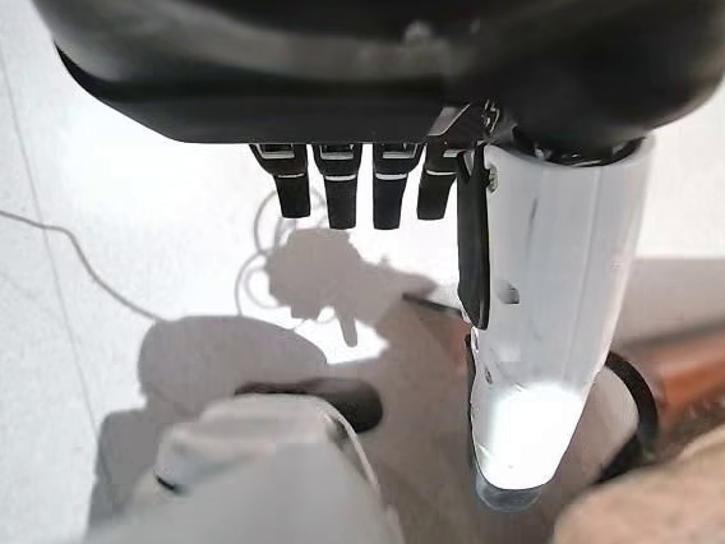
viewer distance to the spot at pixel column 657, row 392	19.5 cm
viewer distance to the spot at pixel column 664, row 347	21.8 cm
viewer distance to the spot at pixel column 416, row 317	55.6 cm
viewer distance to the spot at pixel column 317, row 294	54.4 cm
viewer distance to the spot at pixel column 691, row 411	20.0 cm
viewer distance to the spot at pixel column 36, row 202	52.2 cm
